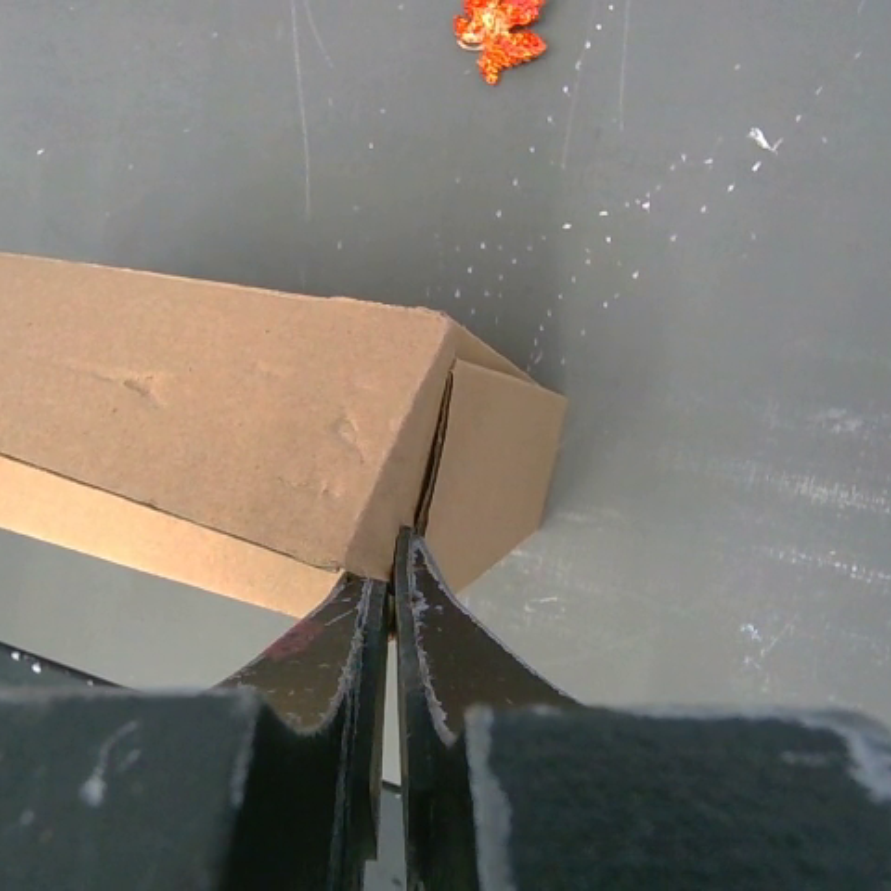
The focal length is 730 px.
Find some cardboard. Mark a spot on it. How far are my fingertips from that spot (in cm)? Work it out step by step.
Where the fingertips would meet: pixel (393, 550), depth ≈ 14.9 cm
Cardboard: pixel (232, 440), depth ≈ 14.7 cm
Forward = object depth − fingertip depth = 14.7 − 14.9 = -0.2 cm
Right of the fingertips ≈ -3.2 cm
Down from the fingertips ≈ -2.2 cm
Distance = √(forward² + right² + down²) = √((-0.2)² + (-3.2)² + (-2.2)²) = 3.9 cm
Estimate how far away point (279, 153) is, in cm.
35.6
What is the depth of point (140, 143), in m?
0.382
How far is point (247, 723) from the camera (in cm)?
3.2
